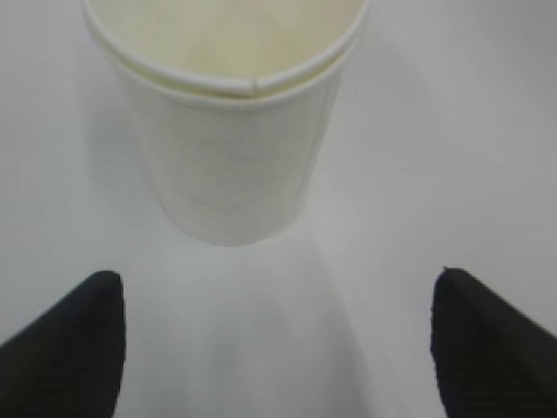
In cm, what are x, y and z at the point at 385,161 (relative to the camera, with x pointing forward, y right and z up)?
(21.1, 4.0, 1.8)

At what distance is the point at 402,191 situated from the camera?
204 millimetres

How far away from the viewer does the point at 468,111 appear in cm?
22.6

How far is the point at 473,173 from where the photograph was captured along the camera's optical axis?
0.687 feet

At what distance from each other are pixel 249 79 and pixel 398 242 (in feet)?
0.247

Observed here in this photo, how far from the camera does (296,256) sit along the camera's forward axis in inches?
7.38

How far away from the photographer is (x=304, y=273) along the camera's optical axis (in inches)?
7.26

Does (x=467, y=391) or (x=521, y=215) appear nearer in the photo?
(x=467, y=391)

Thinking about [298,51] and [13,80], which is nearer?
[298,51]

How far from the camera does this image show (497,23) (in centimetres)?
25.7

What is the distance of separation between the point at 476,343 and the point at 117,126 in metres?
0.157

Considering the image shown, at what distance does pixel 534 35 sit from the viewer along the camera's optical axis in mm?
253

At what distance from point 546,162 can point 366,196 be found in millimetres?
70

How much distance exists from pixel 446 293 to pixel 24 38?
0.681 ft

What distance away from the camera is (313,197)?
201 millimetres

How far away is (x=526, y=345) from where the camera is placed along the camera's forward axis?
3.51 inches

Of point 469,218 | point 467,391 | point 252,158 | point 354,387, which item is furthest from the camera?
point 469,218

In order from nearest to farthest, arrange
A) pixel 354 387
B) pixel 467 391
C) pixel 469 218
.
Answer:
pixel 467 391 → pixel 354 387 → pixel 469 218

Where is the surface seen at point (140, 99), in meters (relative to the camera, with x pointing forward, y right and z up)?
(0.129, -0.032, 0.025)

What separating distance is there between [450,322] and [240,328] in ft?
0.255

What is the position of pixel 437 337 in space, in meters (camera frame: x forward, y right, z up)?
(0.119, 0.032, -0.026)

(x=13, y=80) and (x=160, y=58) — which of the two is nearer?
(x=160, y=58)

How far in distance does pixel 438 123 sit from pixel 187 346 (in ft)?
0.416
